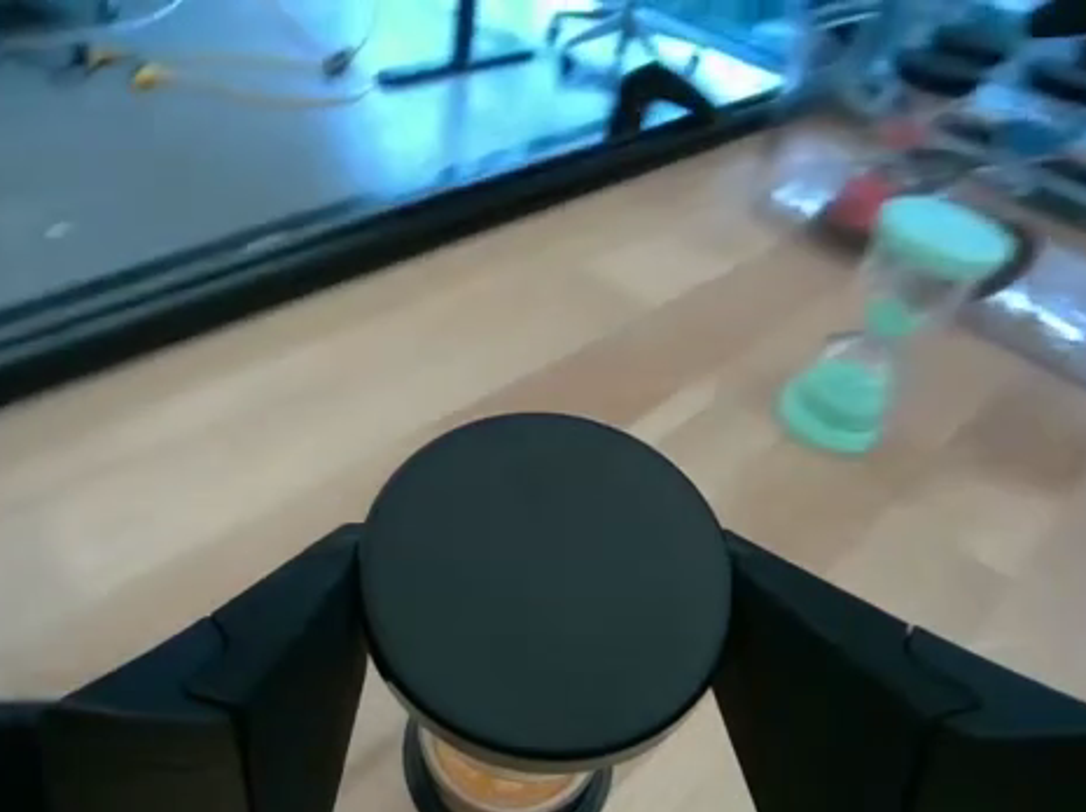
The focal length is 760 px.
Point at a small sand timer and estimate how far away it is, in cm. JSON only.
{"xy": [944, 246], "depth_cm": 25.8}
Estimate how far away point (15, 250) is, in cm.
177.1
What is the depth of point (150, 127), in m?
2.288
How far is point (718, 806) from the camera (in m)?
0.211
